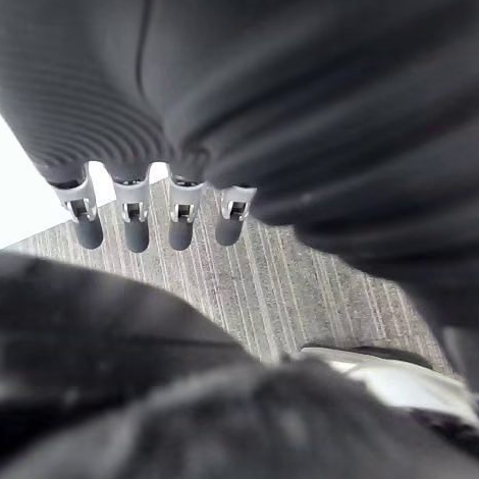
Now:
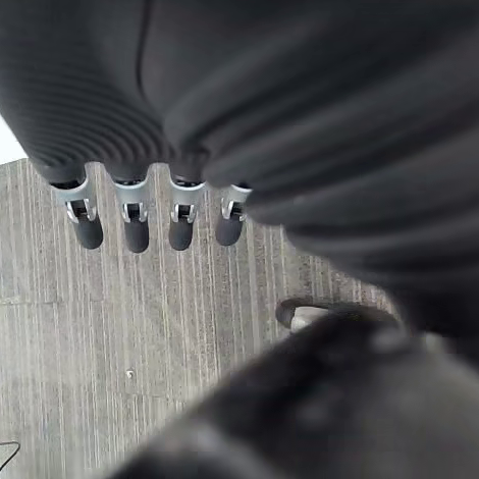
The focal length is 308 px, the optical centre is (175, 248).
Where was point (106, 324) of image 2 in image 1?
hidden
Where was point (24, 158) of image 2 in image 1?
[36, 233]
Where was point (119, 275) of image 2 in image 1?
hidden
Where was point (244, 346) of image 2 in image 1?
hidden
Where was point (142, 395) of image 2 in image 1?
hidden
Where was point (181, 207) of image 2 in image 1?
on the gripper
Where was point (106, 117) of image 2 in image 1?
on the gripper
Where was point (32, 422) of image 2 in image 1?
out of view
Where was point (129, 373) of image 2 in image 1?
hidden
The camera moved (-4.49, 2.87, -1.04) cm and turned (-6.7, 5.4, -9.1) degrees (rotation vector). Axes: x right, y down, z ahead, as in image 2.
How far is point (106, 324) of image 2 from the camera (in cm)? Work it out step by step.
In image 1: hidden, so can't triangulate
Depth ≈ 68.4 cm
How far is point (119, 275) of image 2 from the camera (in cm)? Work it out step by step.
In image 1: hidden, so can't triangulate
Depth ≈ 66.9 cm
